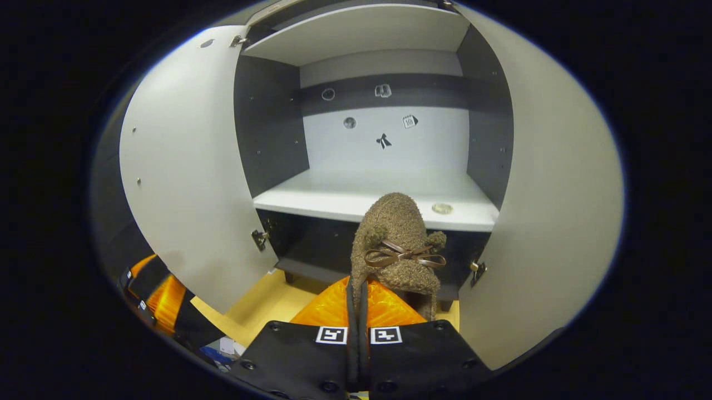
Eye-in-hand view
The depth of the slipper seen at (396, 241) is 14.6 centimeters.
Weighing the spot at (490, 112) against the spot at (376, 160) for camera distance, the nearer is the spot at (490, 112).
From the viewpoint of this photo, the shelf seen at (345, 197) is 34.0 centimeters away.
The additional distance from the camera to the spot at (388, 185), beyond the spot at (225, 201), is 10.8 centimeters.
The estimated distance from the shelf seen at (345, 197) to the slipper seen at (396, 241) is 20.9 centimeters.
The spot at (365, 89) is farther from the camera than the spot at (414, 283) by 28.4 centimeters.
The spot at (235, 280) lies at roughly 28.1 centimeters from the camera.
